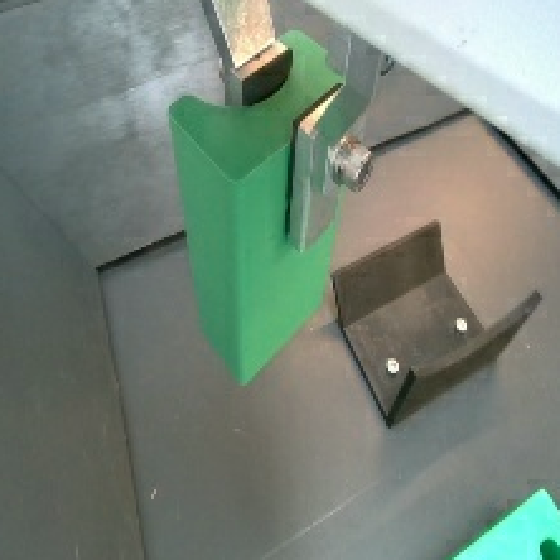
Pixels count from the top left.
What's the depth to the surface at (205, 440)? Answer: 32.7 cm
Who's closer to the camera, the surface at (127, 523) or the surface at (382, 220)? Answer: The surface at (127, 523)
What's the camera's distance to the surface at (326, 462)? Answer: 32.3 cm
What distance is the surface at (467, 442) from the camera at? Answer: 33.4 cm
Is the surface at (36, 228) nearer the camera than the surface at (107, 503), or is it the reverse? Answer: The surface at (107, 503)
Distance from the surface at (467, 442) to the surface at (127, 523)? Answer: 27.4 cm
